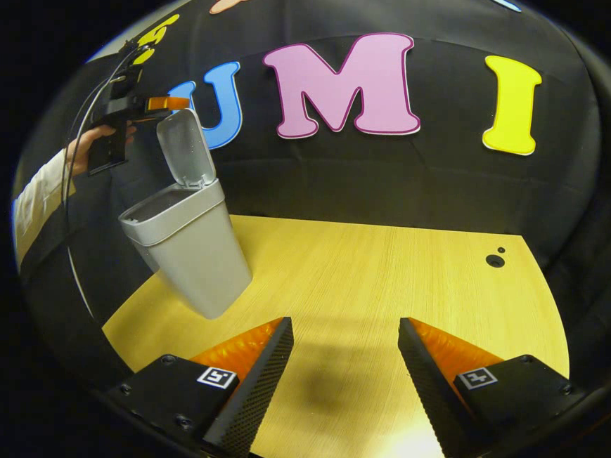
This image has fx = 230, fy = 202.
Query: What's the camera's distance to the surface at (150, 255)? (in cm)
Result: 36.7
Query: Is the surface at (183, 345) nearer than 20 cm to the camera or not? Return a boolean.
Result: False
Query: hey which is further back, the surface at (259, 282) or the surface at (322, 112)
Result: surface at (259, 282)
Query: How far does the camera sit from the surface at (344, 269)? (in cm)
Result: 56.4
